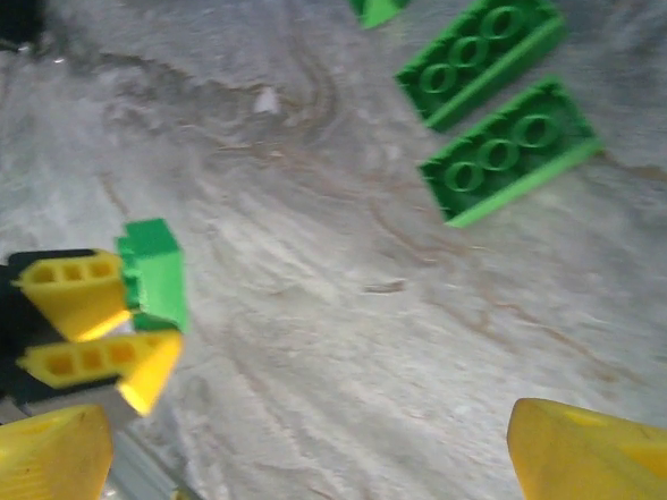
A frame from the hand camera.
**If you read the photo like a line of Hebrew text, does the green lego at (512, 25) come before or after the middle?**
before

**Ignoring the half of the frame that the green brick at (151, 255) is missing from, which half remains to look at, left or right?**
left

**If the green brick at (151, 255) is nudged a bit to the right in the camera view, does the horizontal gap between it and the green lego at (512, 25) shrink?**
yes

